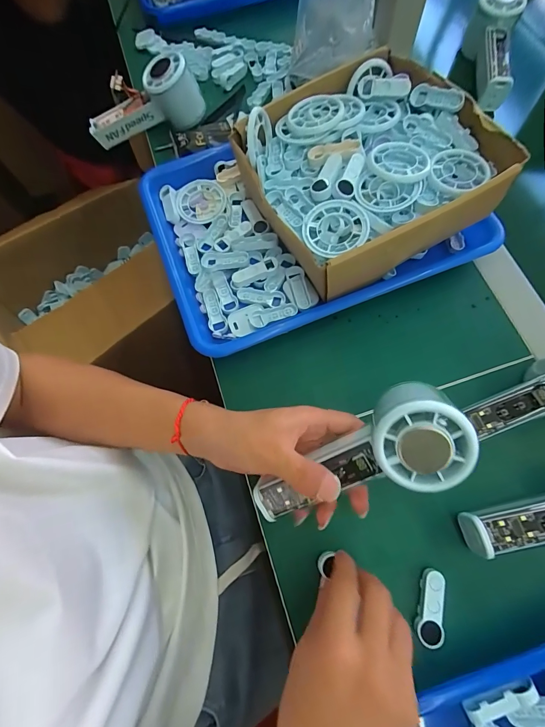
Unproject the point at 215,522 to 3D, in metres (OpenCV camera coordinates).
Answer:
(-0.062, 0.174, 0.373)

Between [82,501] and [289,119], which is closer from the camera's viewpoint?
[82,501]

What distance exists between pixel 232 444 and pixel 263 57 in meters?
0.539

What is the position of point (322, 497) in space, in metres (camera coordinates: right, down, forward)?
(0.032, 0.086, 0.220)

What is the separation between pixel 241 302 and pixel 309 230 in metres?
0.100

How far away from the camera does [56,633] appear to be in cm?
20.4

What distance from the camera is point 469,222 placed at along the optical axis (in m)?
0.322

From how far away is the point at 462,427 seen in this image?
197 mm

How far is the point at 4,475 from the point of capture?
0.197 metres

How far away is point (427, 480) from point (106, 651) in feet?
0.772

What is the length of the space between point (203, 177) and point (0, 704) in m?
0.464

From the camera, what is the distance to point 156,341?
58.8 cm

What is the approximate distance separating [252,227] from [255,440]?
0.811 feet

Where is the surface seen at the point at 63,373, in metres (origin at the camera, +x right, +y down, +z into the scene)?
(-0.178, 0.009, 0.290)

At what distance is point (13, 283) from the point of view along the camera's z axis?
69.9cm

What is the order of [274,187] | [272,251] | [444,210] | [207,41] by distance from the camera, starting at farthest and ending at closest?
[207,41] > [272,251] > [274,187] > [444,210]

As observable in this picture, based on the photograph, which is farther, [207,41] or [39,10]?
[39,10]

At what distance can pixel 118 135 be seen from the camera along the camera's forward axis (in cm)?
45.3

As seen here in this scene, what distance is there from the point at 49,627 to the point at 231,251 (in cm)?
33.2

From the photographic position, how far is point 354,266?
29.7 centimetres

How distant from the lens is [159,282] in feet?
2.069

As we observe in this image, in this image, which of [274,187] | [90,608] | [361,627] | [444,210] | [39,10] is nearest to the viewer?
[361,627]

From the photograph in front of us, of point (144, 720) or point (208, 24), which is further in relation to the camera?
point (208, 24)
